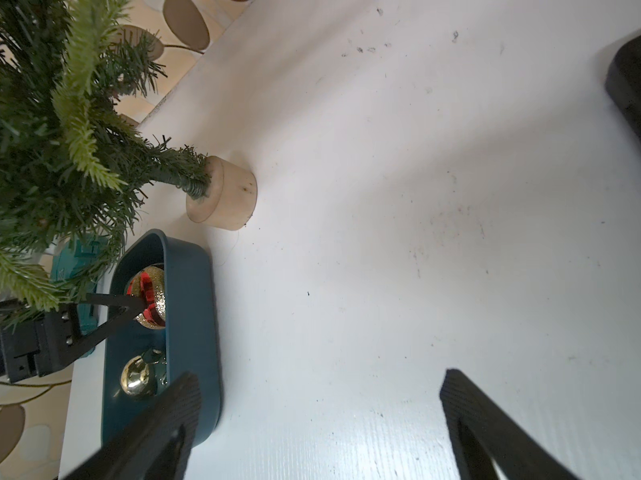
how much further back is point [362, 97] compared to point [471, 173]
by 6.6 centimetres
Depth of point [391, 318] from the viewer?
About 21.7 centimetres.
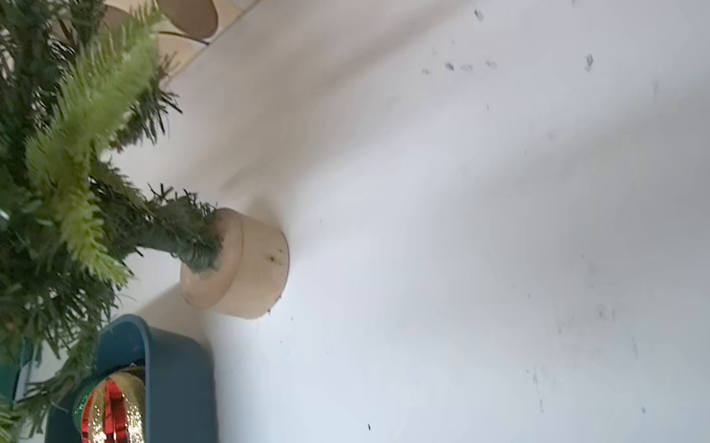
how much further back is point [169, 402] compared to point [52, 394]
by 9.5 centimetres
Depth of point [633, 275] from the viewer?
About 21.9 centimetres.
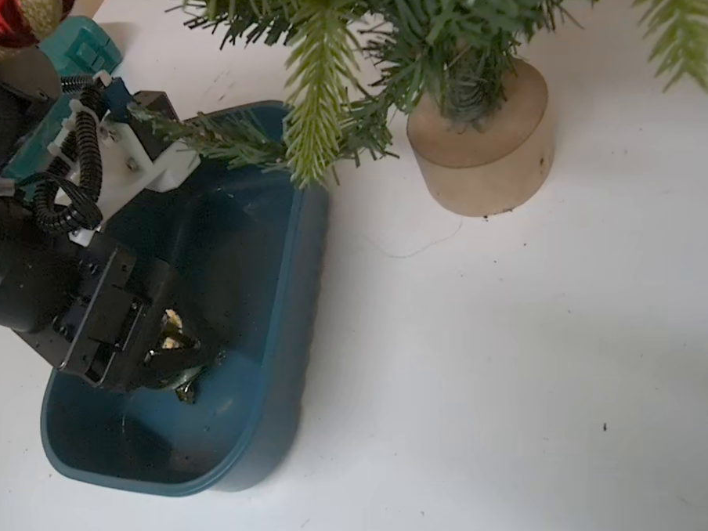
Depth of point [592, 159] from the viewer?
About 34.3 centimetres.
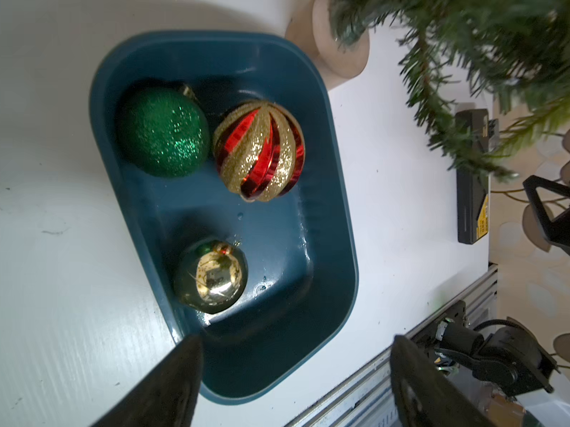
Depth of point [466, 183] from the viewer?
About 45.0 centimetres.
